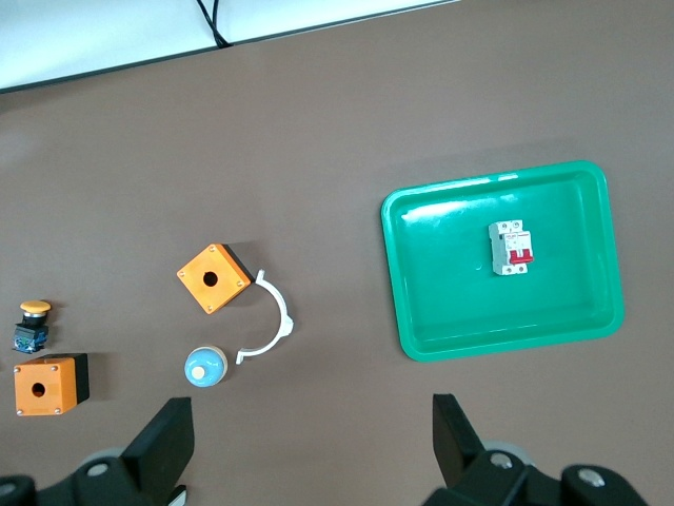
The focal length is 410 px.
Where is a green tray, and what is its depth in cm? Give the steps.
Location: (457, 310)
Edge pixels: (391, 278), (614, 245)
Span in the image = sqrt((614 - 391)^2 + (278 - 245)^2) = 225 px
Real span ≈ 33.2 cm
Distance from the camera = focal length * real span / span in the image = 410 * 33.2 / 225 = 60.5 cm
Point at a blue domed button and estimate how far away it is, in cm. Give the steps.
Location: (206, 363)
Edge pixels: (184, 366), (226, 366)
Span in the image = 226 - 184 = 42 px
Real span ≈ 6.3 cm
Distance from the camera = focal length * real span / span in the image = 410 * 6.3 / 42 = 61.5 cm
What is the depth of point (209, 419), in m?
0.663
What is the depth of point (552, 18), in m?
0.619
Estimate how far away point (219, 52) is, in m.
0.648
